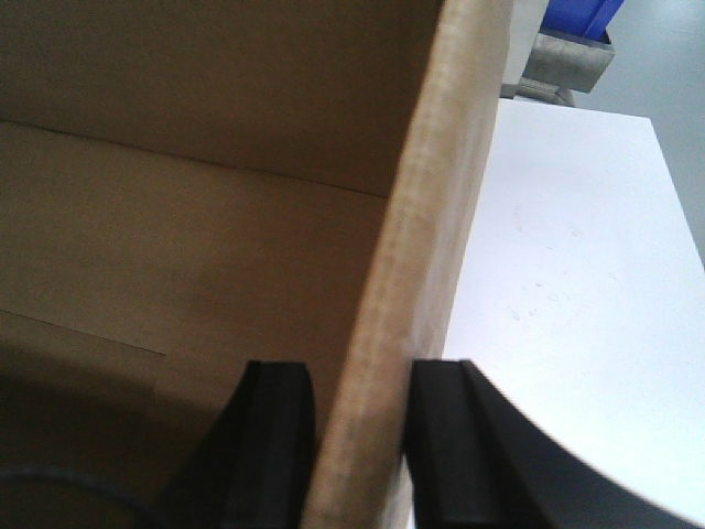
Input: How far are pixel column 420, row 139 and pixel column 499, row 250 from each other? [inches]
Output: 17.0
Input: Can you tell how far pixel column 366, row 411 is from the camera? [inches]
Output: 3.3
Input: Is pixel column 349, row 108 less than 4.1 inches from the camera? Answer yes or no.
Output: No
Input: Estimate how far from the lens pixel column 499, row 250 is. [inches]
Output: 20.2
Input: Compute the norm of the vector from pixel column 349, row 108 to pixel column 22, row 169. [inches]
Output: 10.5
Input: Need to know the nearer one: pixel column 22, row 169 or pixel column 626, row 351.
Output: pixel column 22, row 169
Input: Give the 3D distance separating pixel column 58, row 213 and pixel column 366, row 411. [inches]
Output: 13.8
